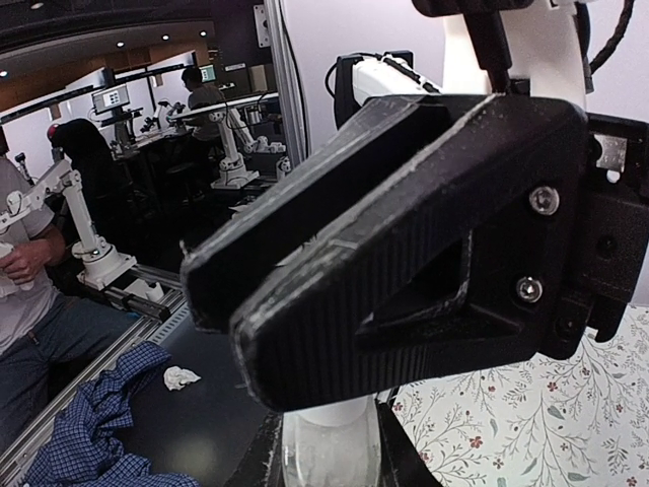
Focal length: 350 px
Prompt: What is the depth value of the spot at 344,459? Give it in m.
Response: 0.060 m

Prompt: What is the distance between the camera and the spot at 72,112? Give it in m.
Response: 2.555 m

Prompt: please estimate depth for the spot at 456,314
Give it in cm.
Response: 7.4 cm

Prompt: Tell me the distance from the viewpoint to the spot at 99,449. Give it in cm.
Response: 34.9 cm

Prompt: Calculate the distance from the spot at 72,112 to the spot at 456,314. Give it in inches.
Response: 146.7 in

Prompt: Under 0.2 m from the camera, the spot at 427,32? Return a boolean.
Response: false

